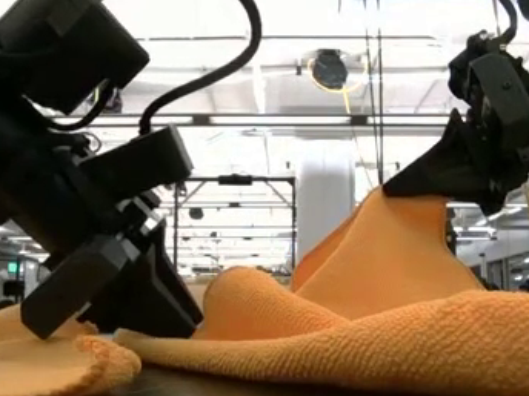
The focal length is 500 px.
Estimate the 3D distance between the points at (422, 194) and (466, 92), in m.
0.098
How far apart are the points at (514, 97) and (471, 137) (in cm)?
6.3
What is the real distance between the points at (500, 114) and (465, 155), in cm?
7.7
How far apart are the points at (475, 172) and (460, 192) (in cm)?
3.6
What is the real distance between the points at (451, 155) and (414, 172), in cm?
3.0
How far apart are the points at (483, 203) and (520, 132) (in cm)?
17.0
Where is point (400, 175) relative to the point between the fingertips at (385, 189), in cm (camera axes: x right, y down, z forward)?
1.0, -1.0, -1.0
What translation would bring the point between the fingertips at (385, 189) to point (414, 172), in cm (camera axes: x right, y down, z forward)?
1.9, -1.1, -1.7
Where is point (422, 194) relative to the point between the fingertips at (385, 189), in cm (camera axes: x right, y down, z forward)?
2.8, 0.5, -0.9
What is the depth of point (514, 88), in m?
0.300
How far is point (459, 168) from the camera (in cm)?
37.4
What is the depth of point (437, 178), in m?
0.381
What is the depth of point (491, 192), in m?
0.464
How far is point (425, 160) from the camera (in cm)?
38.9
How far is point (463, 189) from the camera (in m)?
0.395
